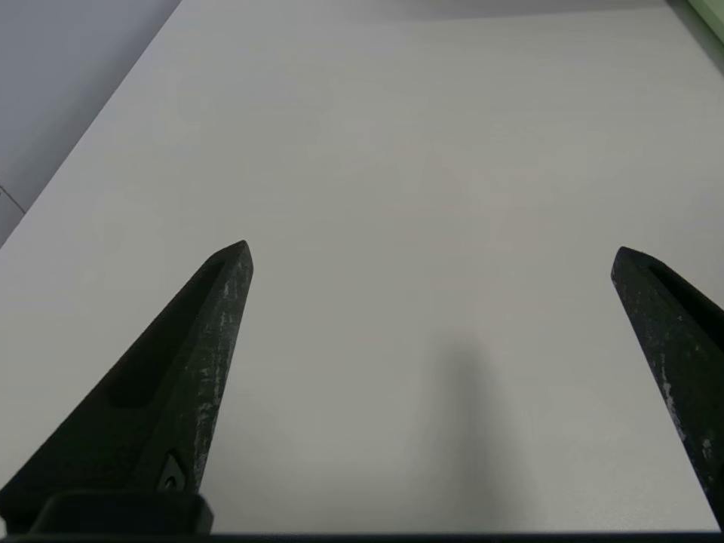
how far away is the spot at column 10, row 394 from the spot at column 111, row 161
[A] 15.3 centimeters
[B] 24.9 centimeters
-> [A] 15.3 centimeters
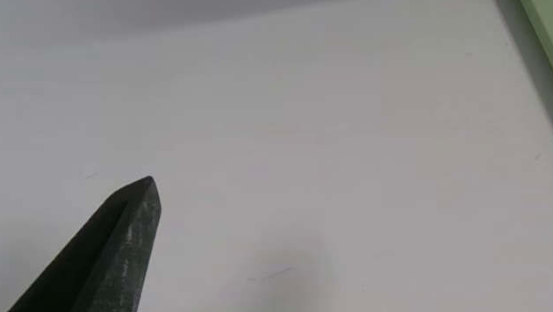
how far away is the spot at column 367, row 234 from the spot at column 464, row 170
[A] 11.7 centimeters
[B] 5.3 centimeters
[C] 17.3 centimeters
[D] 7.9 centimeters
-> [B] 5.3 centimeters
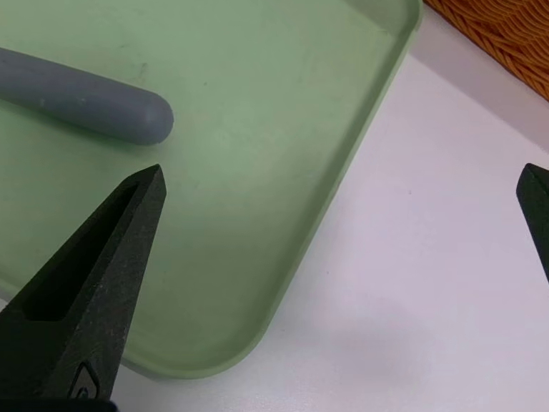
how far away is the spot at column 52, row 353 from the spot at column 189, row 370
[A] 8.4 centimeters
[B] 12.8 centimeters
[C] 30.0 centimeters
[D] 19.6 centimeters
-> [B] 12.8 centimeters
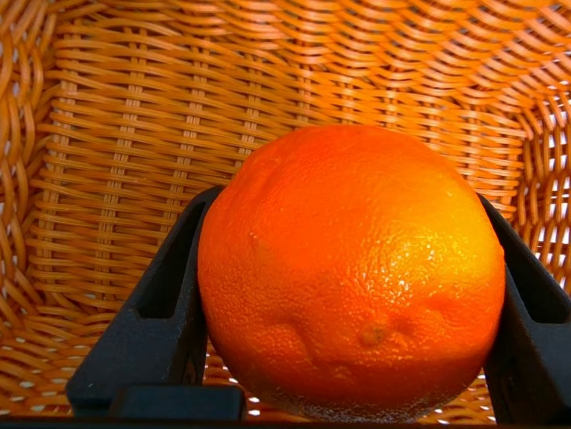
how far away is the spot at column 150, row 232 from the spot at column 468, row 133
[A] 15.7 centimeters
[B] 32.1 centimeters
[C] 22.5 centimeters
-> [A] 15.7 centimeters
